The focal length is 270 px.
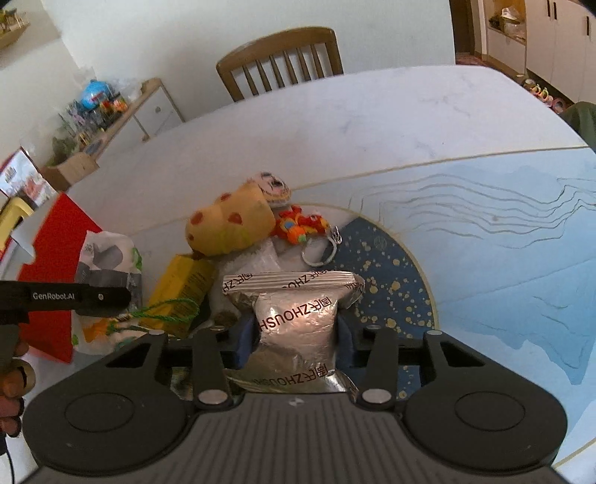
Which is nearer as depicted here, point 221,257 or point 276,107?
point 221,257

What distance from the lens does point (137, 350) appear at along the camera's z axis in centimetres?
7.5

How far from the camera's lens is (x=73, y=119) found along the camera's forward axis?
76.9 centimetres

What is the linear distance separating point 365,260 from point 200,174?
0.904 feet

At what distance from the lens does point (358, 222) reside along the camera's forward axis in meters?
0.240

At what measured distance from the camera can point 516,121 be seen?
25.1cm

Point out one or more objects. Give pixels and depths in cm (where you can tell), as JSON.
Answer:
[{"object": "green cord", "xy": [168, 309]}, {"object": "metal key ring", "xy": [320, 250]}, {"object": "orange-red charm", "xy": [298, 225], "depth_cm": 24.6}, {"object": "silver foil sachet", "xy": [296, 320], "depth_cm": 11.8}]

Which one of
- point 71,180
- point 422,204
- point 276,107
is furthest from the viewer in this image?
point 71,180

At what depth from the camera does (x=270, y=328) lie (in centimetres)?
11.7

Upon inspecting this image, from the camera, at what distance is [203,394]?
58 millimetres

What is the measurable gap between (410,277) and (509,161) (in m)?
0.188

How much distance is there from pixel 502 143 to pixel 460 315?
222 mm

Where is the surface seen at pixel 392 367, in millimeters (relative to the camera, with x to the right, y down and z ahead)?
(27, 31, 68)

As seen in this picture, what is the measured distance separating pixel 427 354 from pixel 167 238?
0.312 m

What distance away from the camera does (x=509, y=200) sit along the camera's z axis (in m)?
0.201

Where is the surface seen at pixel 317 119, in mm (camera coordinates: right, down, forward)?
(34, -187, 365)

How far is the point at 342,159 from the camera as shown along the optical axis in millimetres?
298

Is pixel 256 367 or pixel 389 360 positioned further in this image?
pixel 256 367
